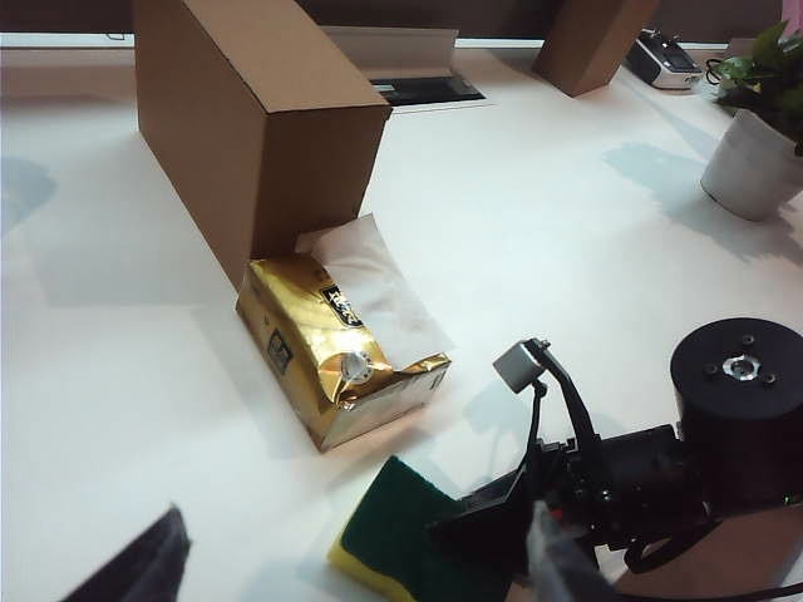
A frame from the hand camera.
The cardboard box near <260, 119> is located 11.7 in from the end effector's fingertips.
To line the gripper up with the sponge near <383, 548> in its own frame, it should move 0.4 in left and 8.1 in down.
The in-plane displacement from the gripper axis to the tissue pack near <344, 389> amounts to 1.4 in left and 5.7 in down.
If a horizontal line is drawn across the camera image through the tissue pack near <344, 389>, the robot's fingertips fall below it.
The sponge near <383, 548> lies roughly 10.1 in from the fingertips.
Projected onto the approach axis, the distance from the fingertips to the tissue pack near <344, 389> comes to 8.8 in.
